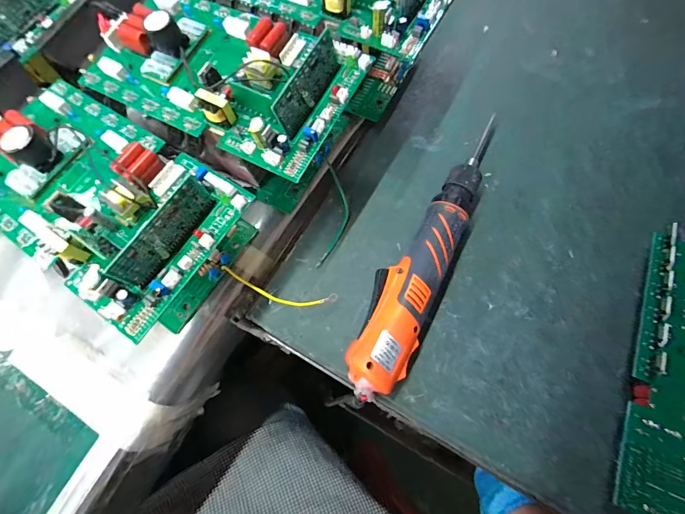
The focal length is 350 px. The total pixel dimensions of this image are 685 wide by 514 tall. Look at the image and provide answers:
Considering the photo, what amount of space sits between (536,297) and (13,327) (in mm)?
509

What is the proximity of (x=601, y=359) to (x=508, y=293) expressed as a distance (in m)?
0.09

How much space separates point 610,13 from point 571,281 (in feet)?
1.13

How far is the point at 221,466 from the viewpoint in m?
0.51

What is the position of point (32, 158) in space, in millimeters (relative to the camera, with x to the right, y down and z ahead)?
(-232, -74, 264)

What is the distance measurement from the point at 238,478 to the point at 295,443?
8.5cm

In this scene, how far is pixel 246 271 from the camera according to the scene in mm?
352

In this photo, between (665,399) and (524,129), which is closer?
(665,399)

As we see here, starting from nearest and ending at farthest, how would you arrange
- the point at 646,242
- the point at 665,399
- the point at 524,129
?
1. the point at 665,399
2. the point at 646,242
3. the point at 524,129

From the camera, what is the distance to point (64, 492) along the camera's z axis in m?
0.29

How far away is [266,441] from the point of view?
0.50 metres

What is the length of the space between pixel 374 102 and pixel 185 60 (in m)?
0.19

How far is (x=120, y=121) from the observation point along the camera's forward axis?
0.954 feet

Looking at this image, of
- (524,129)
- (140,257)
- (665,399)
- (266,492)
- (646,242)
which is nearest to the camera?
(140,257)

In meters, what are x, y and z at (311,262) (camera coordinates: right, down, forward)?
(-0.031, 0.005, 0.350)

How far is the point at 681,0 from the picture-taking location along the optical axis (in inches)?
13.87

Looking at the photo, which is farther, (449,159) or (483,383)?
(449,159)

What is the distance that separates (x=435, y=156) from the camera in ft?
1.25

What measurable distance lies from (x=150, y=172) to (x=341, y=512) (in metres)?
0.45

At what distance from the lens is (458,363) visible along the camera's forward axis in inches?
12.45

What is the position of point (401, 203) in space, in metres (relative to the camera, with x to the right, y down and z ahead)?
(0.061, -0.056, 0.366)

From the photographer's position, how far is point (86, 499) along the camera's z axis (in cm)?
29.1

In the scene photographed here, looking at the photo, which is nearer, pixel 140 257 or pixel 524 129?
pixel 140 257
